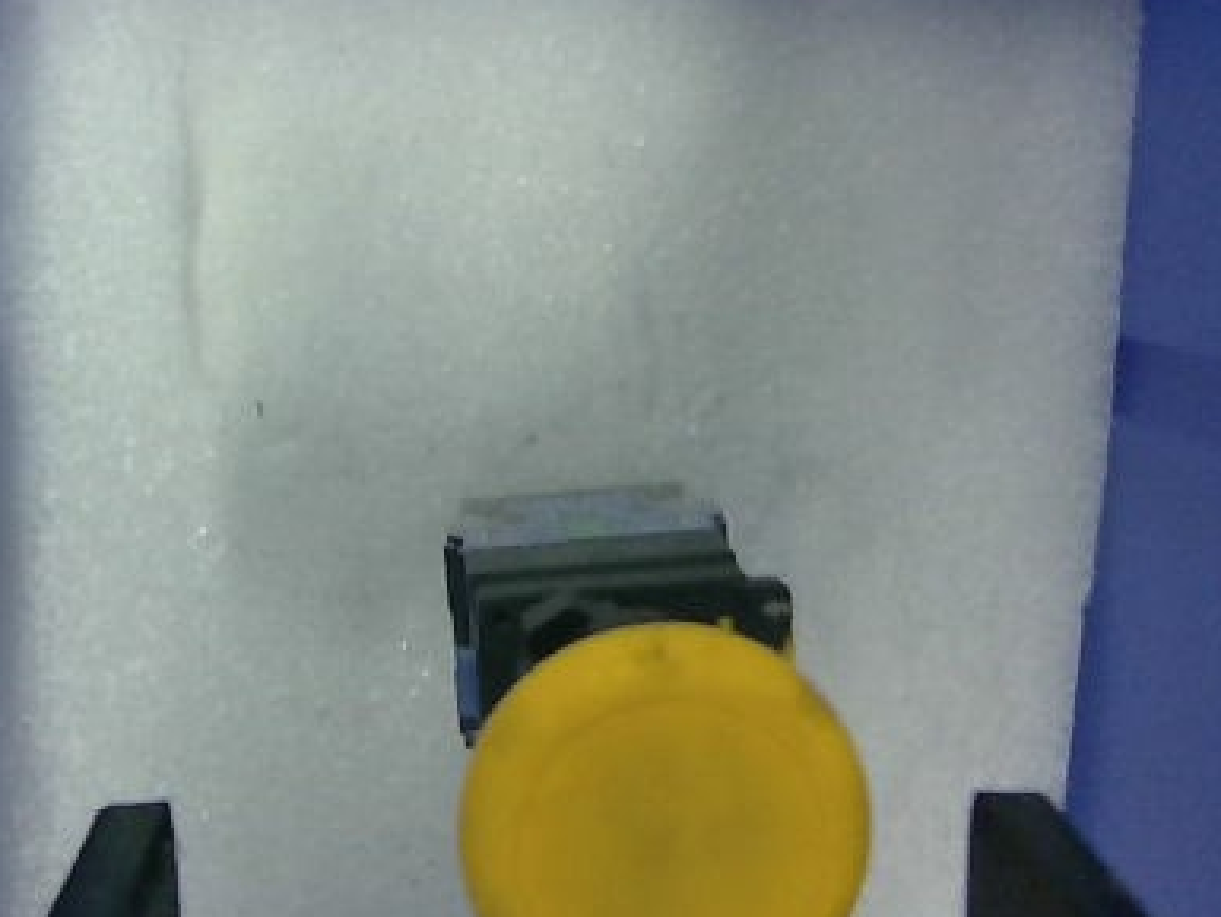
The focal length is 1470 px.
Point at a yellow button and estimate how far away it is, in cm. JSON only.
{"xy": [664, 826], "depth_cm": 13.9}
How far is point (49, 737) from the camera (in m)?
0.212
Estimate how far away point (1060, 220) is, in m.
0.213
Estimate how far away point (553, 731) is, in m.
0.139
